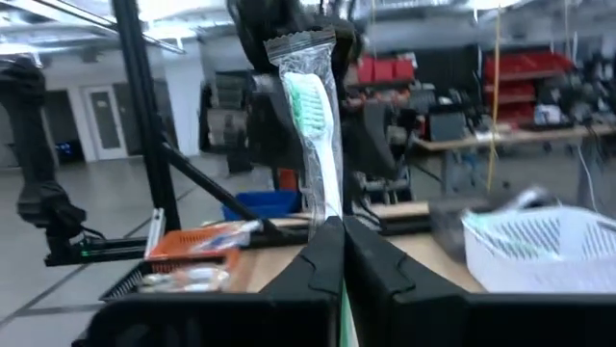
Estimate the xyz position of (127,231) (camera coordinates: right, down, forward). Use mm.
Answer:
(-1764, 553, 2982)

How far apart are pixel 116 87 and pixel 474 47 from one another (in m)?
5.47

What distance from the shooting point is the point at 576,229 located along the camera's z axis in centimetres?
48.4

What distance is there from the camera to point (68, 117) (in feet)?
15.79

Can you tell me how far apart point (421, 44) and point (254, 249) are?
4.74m

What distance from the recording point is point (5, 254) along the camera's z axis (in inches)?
113.38

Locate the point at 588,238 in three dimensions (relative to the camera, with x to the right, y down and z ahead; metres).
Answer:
(0.425, 0.097, 0.467)

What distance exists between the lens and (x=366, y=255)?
74 mm

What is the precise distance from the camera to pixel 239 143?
9.12 inches

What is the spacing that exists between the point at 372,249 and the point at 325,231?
0.02 meters

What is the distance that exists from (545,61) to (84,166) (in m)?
6.98

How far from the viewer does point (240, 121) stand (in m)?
0.23

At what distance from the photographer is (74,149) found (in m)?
4.88

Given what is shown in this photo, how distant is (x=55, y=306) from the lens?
200.1cm

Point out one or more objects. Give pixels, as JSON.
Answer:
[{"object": "wrapped toothbrush", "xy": [313, 115]}]

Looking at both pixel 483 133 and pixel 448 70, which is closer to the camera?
pixel 483 133

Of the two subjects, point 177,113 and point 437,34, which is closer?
point 437,34

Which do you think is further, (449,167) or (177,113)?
(177,113)
